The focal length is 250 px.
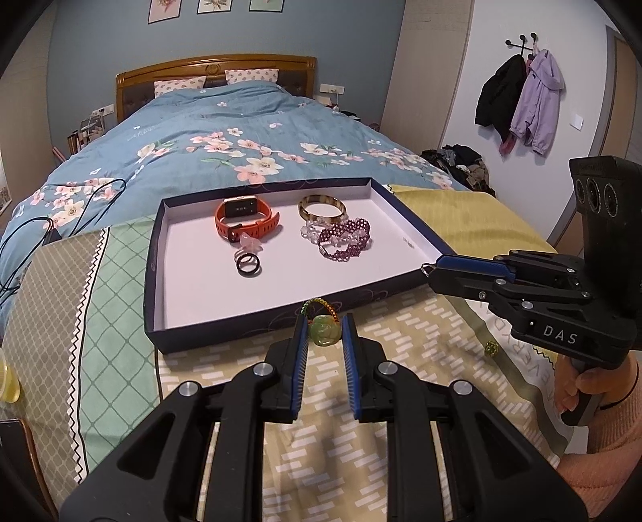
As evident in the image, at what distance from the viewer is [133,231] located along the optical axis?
237 millimetres

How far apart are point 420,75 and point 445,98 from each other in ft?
1.342

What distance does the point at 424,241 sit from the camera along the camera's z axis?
0.286 meters

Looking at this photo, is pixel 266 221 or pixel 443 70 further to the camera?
pixel 443 70

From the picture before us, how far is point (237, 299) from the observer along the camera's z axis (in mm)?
199

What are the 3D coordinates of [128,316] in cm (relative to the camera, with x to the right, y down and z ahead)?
(-17.0, 5.0, 16.0)

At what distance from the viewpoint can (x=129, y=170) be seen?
54.8cm

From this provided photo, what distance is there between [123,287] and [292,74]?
220.2cm

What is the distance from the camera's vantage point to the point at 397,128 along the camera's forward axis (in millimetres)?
2206

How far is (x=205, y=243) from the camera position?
0.242m

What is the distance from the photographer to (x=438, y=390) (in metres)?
0.071

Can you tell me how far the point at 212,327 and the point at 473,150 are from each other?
1.909 meters

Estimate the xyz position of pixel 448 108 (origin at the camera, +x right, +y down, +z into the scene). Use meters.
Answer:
(1.023, -1.234, 1.567)

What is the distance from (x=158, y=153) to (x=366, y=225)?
0.630m

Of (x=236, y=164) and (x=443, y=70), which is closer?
(x=236, y=164)

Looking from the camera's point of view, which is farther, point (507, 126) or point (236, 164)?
point (507, 126)

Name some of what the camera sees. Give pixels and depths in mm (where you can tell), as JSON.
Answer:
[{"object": "bed", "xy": [257, 129], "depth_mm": 871}, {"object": "dark blue tray", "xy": [149, 257], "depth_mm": 177}, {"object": "round green jade pendant", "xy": [324, 331], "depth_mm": 118}, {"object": "small ring", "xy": [426, 268]}]

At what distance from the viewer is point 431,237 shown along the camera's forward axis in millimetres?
276
